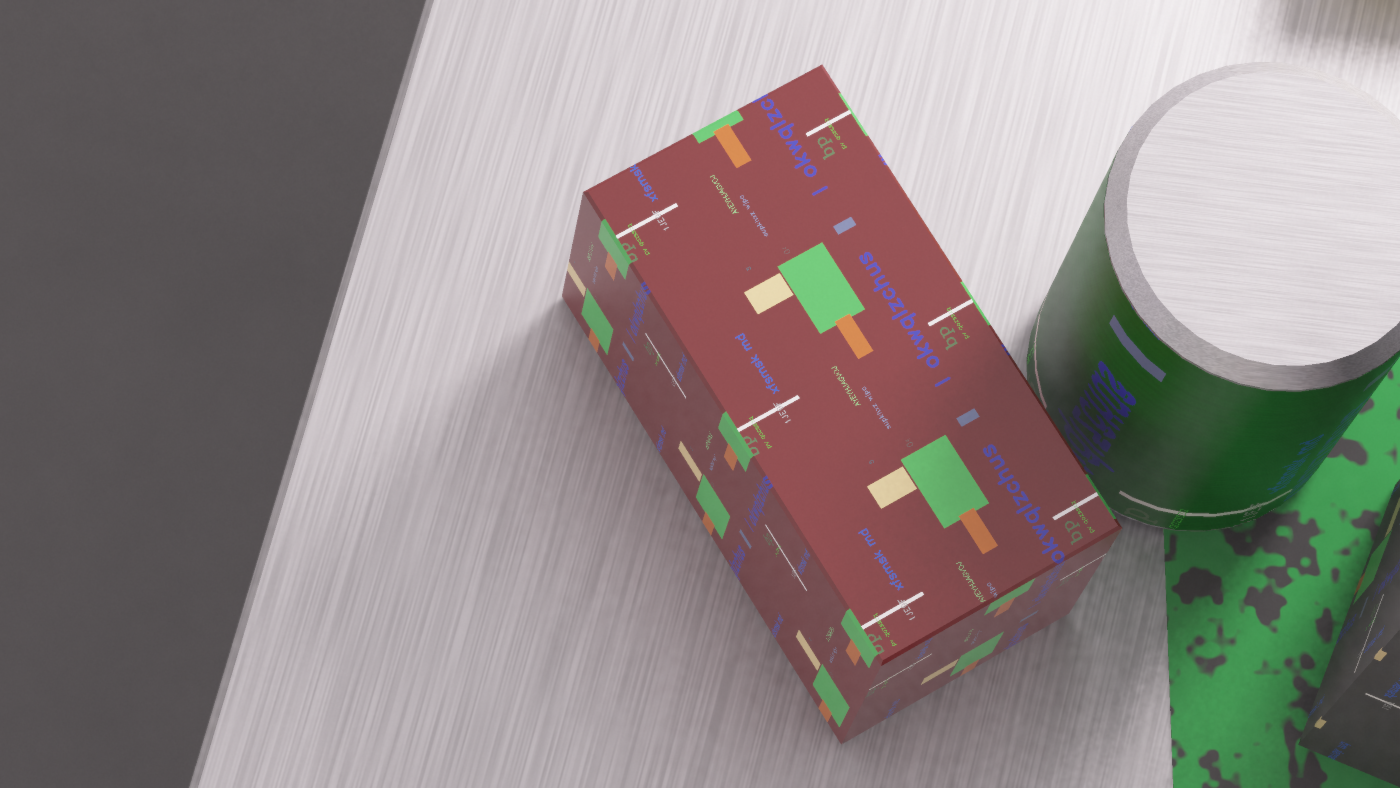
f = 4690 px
Prompt: The can at (1227, 296) is how far from the camera? Use cm. Just the number.
Response: 97.8

Prompt: Not the pixel distance, the real one: how far is the can at (1227, 296) from the box at (833, 402)? Use cm. Just the number.
Response: 8.9

Prompt: From the camera's point of view, is pixel (916, 246) more than 45 cm away?
Response: yes

Prompt: I'd like the distance from the camera to the box at (833, 402). Use cm. Just the number.
Response: 100.6

Prompt: Say how far pixel (966, 594) is from pixel (867, 202). Use cm. Just the number.
Response: 9.1

Prompt: What is the distance between the camera and pixel (1394, 691)? Use cm. Just the number.
Response: 100.6

Prompt: Camera-to-pixel (829, 474) range? Use cm. Just the number.
Response: 100.1

